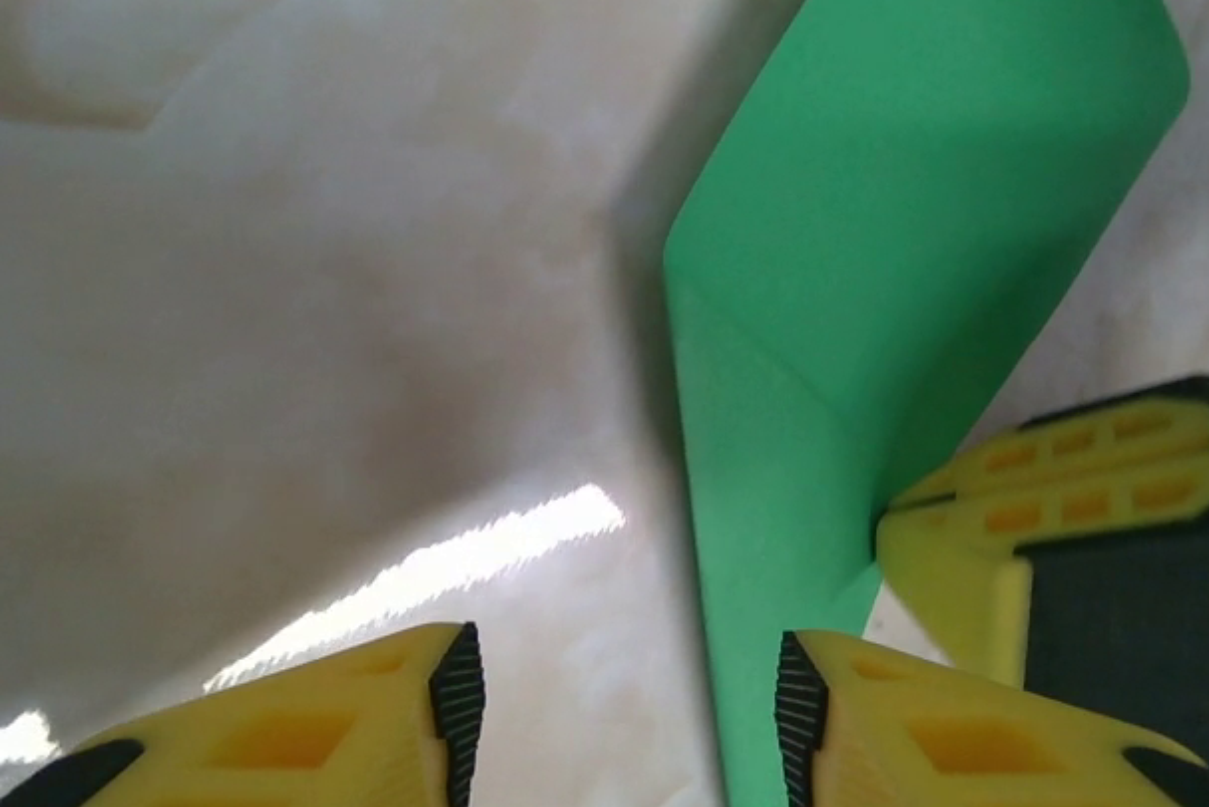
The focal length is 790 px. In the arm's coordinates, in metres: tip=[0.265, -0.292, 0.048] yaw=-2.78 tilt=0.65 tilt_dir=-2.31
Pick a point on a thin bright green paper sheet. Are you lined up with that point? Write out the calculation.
Thin bright green paper sheet: at (913, 182)
Going straight down, the gripper lands at: (506, 568)
Gap right in the picture ≈ 0.087 m
Gap up in the picture ≈ 0.062 m
Picture right, in the arm's axes = (cos(yaw), sin(yaw)) = (cos(-2.78), sin(-2.78)) = (-0.935, -0.354)
Picture up, in the arm's axes = (-sin(yaw), cos(yaw)) = (0.354, -0.935)
Move = gap right × picture right + gap up × picture up = 0.087 × (-0.935, -0.354) + 0.062 × (0.354, -0.935) = (-0.059, -0.089) m
Goal = tip + move = (0.265, -0.292) + (-0.059, -0.089) = (0.206, -0.381) m
Distance to move = √((-0.059)² + (-0.089)²) = 0.107 m
Lined up (within 0.02 m)? 0.107 ≥ 0.02, so no
